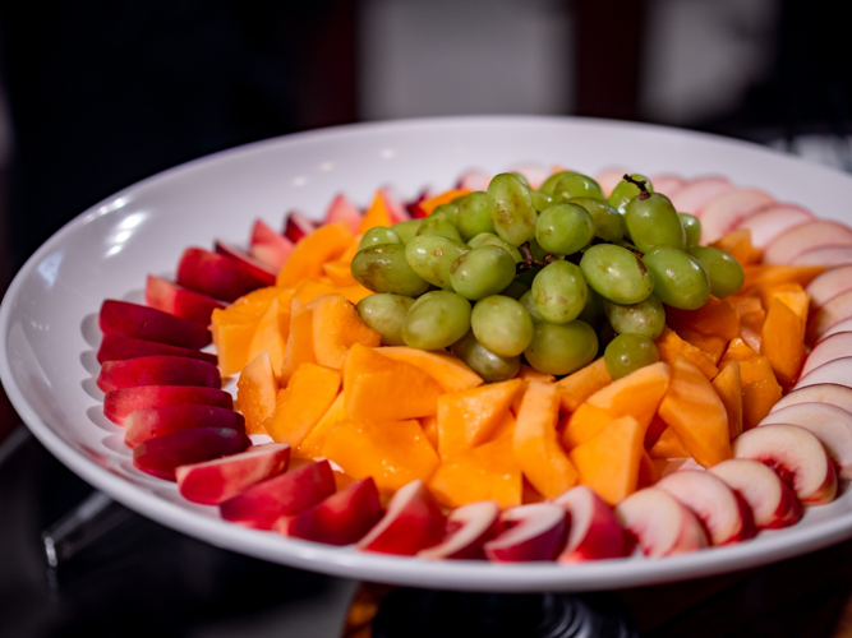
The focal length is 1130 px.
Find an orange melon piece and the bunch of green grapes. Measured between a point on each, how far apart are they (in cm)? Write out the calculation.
Orange melon piece: at (542, 442), depth ≈ 34.2 cm
Bunch of green grapes: at (539, 274), depth ≈ 37.0 cm
Gap across the image ≈ 5.2 cm
Depth gap = 37.0 − 34.2 = 2.8 cm
Distance = √(gap across the image² + depth gap²) = √(5.2² + 2.8²) = 5.9 cm
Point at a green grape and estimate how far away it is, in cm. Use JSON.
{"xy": [561, 347], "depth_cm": 36.7}
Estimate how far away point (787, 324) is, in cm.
40.5
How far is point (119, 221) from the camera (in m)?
0.493
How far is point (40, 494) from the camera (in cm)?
50.4
